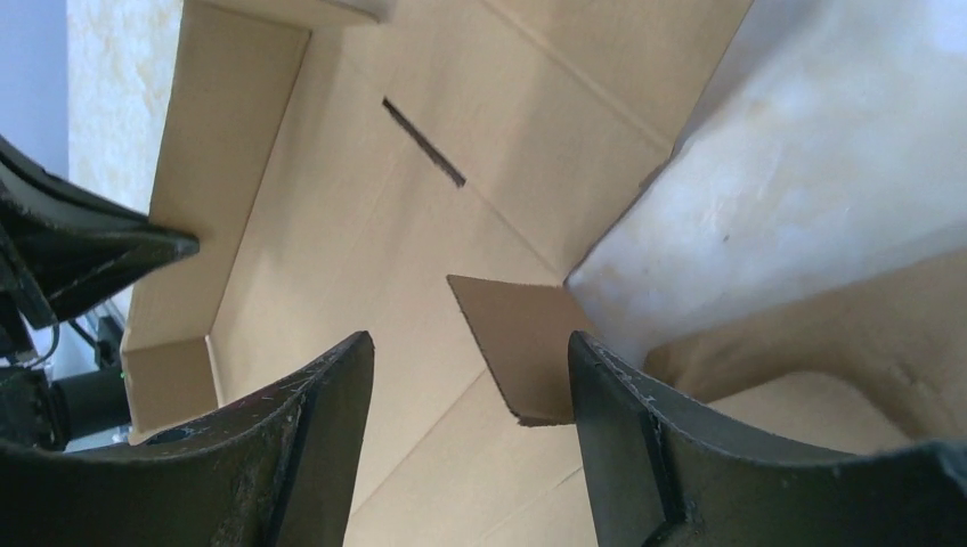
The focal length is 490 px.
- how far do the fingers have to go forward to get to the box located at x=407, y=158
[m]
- 0.12 m ahead.
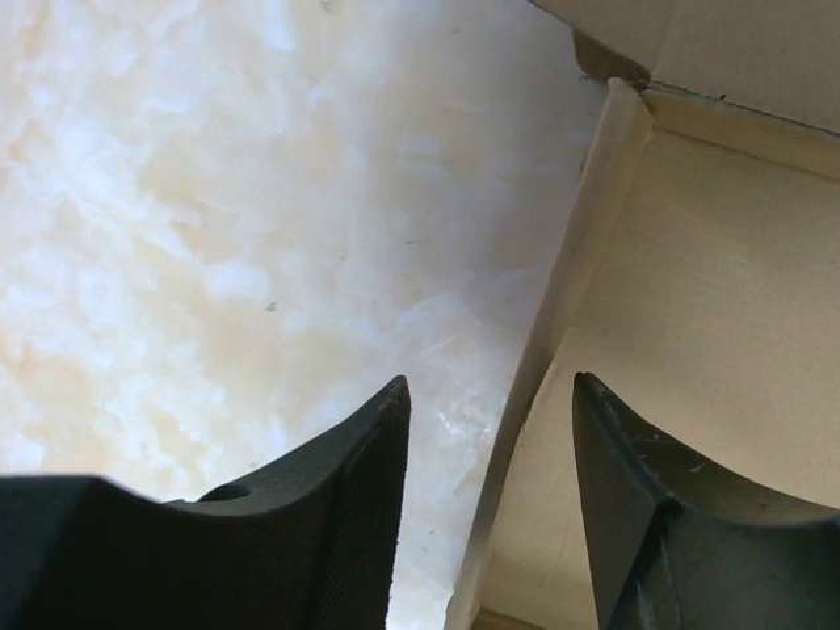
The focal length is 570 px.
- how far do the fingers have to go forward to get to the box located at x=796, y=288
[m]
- 0.03 m ahead.
